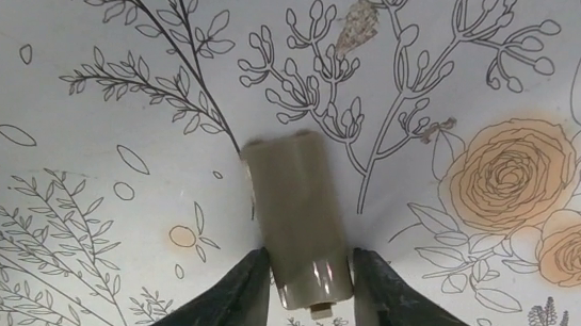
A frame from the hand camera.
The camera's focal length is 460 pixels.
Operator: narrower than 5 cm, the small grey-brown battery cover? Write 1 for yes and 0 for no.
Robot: 1
